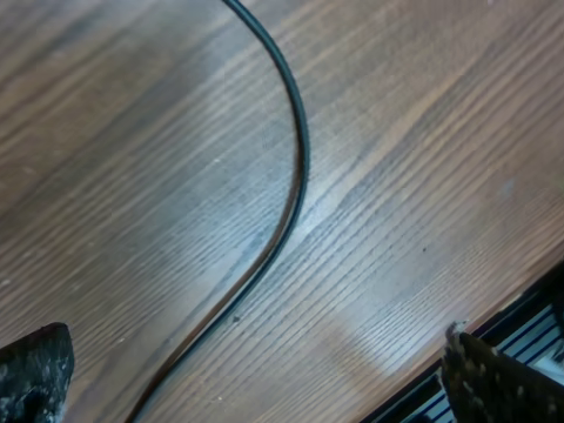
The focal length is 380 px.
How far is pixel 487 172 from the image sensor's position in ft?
0.805

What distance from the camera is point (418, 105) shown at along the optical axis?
0.678 ft

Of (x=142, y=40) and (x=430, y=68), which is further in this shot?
(x=430, y=68)

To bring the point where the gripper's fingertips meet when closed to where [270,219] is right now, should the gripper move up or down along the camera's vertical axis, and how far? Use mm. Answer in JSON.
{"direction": "up", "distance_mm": 30}

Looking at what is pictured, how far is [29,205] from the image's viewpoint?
0.158m

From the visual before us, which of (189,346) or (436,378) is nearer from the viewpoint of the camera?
(189,346)

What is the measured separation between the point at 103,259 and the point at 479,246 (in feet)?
0.799

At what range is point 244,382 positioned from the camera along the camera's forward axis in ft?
0.817

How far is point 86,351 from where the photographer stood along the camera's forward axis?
198 millimetres

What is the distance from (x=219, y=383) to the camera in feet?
0.792

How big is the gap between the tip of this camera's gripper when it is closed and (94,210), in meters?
0.114

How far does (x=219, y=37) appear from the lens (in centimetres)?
15.8

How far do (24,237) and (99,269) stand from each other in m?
0.036

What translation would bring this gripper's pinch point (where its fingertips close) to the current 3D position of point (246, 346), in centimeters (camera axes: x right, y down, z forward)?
(-1.7, 5.0, 14.1)

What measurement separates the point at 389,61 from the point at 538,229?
0.623 feet

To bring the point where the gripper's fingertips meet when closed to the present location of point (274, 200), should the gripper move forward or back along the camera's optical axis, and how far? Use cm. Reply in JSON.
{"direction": "forward", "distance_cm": 10.5}

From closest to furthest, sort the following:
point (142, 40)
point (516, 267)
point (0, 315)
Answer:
point (142, 40) → point (0, 315) → point (516, 267)

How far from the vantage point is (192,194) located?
18.2 centimetres

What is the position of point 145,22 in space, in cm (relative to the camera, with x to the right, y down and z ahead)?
(-5.4, -7.4, 14.6)

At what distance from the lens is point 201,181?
0.181 metres

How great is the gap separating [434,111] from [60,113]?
0.602 ft

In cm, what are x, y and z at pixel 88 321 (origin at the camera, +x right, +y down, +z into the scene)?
(-10.0, 5.7, 19.1)

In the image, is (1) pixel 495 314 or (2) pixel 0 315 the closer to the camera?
(2) pixel 0 315

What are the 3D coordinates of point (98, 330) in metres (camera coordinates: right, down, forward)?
(-0.097, 0.063, 0.195)

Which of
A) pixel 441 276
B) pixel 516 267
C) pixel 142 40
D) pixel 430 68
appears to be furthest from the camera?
pixel 516 267

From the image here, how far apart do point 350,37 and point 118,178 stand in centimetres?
12.4
